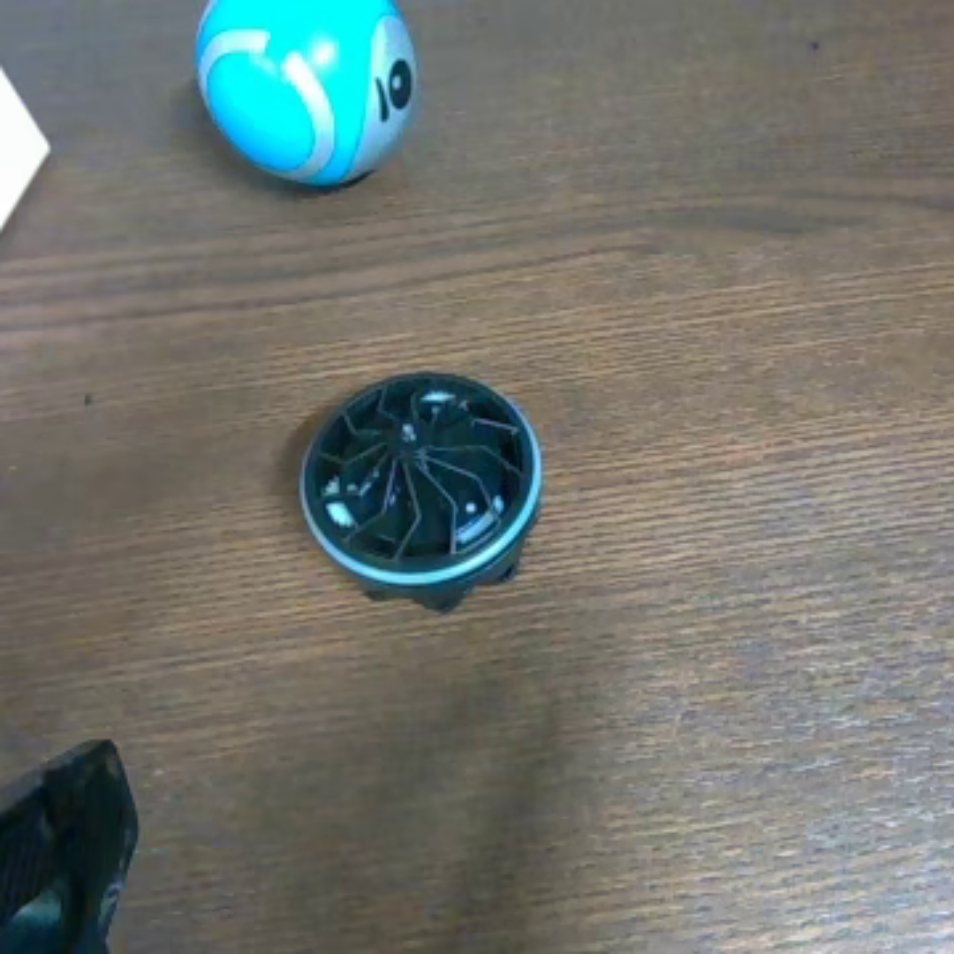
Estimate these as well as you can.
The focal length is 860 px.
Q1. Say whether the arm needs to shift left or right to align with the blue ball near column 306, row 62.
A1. left

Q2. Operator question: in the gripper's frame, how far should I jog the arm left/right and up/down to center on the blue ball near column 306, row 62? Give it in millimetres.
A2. 62 millimetres to the left / 76 millimetres up

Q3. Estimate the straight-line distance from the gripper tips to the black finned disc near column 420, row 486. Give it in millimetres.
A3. 99 millimetres

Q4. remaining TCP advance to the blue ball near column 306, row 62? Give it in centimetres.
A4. 17.0 centimetres

